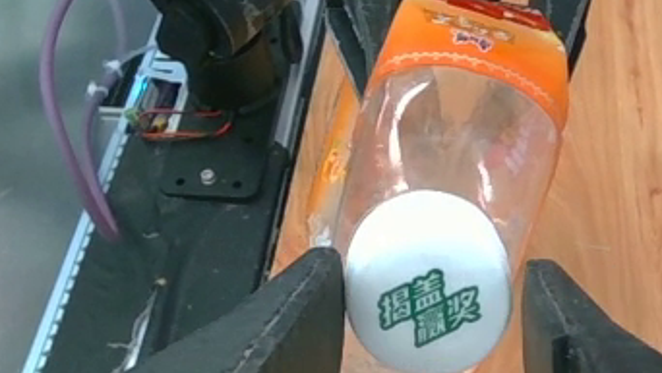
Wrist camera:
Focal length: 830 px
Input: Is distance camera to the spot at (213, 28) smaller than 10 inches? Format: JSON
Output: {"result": false}
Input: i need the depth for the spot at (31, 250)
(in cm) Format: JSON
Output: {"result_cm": 58.9}
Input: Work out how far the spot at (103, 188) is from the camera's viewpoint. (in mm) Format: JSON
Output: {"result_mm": 612}
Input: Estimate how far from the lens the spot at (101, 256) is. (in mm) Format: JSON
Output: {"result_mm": 579}
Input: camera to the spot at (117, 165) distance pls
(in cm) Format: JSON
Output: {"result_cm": 62.2}
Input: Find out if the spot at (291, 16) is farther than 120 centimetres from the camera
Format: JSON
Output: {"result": false}
